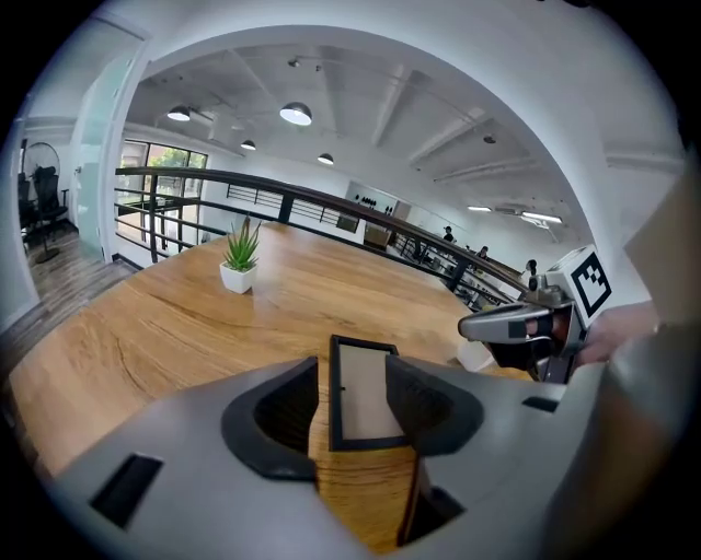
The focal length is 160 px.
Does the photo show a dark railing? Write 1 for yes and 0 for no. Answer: 1
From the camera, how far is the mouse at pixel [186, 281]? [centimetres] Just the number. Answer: Not in this picture
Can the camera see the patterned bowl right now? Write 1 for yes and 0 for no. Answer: 0
